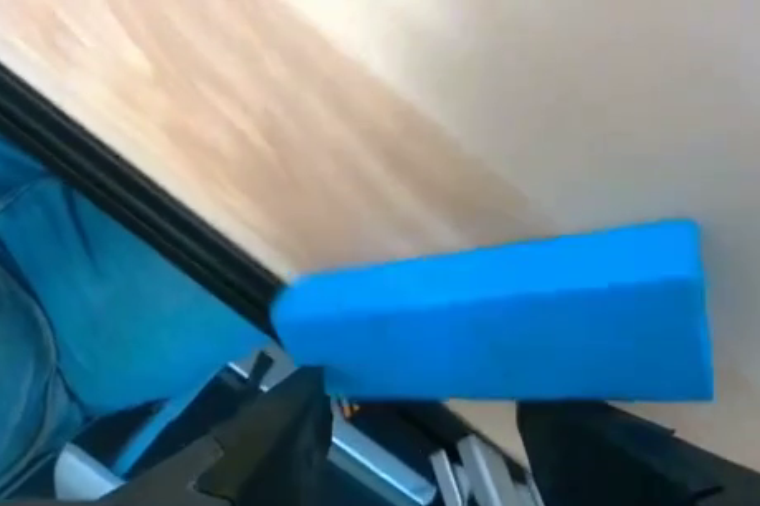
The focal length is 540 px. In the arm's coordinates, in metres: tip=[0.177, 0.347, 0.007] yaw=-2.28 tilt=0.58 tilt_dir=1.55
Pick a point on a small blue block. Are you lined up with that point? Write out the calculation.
Small blue block: at (562, 318)
Spot straight below the gripper: (434, 390)
Error right in the picture: about 0.020 m
Error up in the picture: about 0.032 m
Picture right, in the arm's axes = (cos(yaw), sin(yaw)) = (cos(-2.28), sin(-2.28)) = (-0.651, -0.759)
Picture up, in the arm's axes = (-sin(yaw), cos(yaw)) = (0.759, -0.651)
Move = error right * picture right + error up * picture up = 0.020 * (-0.651, -0.759) + 0.032 * (0.759, -0.651) = (0.011, -0.036) m
Goal = tip + move = (0.177, 0.347) + (0.011, -0.036) = (0.188, 0.311) m
Length of the move = sqrt(0.011^2 + (-0.036)^2) = 0.038 m
Lined up (within 0.02 m)? 0.038 >= 0.02, so no
